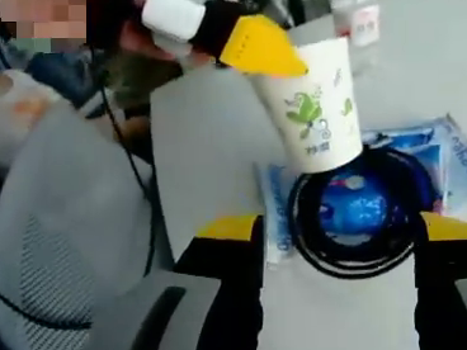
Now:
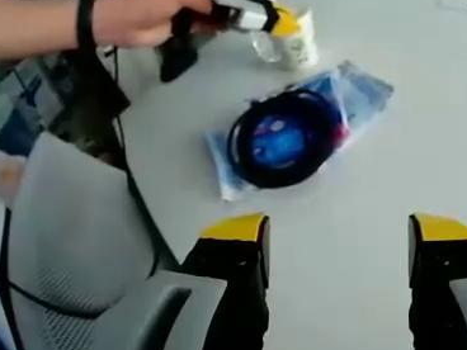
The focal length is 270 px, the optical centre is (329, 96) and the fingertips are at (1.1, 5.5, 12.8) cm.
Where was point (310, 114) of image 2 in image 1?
[399, 182]
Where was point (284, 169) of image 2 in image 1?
[356, 247]
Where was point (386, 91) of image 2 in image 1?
out of view
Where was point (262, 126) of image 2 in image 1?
[334, 179]
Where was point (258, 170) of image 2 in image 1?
[320, 240]
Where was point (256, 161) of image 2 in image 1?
[320, 226]
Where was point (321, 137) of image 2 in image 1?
[410, 215]
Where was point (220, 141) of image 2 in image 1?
[275, 180]
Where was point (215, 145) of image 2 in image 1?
[268, 184]
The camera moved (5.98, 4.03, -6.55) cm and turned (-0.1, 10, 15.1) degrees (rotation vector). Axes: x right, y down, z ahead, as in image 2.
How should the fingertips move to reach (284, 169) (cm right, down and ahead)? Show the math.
In image 1: (356, 247)
Lens distortion: too large to triangulate
Depth ≈ 25.2 cm
Right of the camera ≈ -4.3 cm
Down from the camera ≈ 7.0 cm
From the fingertips = (right, down, depth) - fingertips = (-4.3, 7.0, 25.2) - (1.1, 5.5, 12.8) = (-5.4, 1.5, 12.4) cm
Is that point where the fingertips would close? no
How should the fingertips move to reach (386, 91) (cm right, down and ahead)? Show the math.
In image 1: out of view, so can't triangulate
Depth ≈ 29.1 cm
Right of the camera = (x - centre x) · depth / focal length = (386 - 329) · 29.1 / 270 = 6.1 cm
Down from the camera = (y - centre y) · depth / focal length = (91 - 96) · 29.1 / 270 = -0.5 cm
From the fingertips = (right, down, depth) - fingertips = (6.1, -0.5, 29.1) - (1.1, 5.5, 12.8) = (5.0, -6.0, 16.3) cm
Is that point where the fingertips would close? no
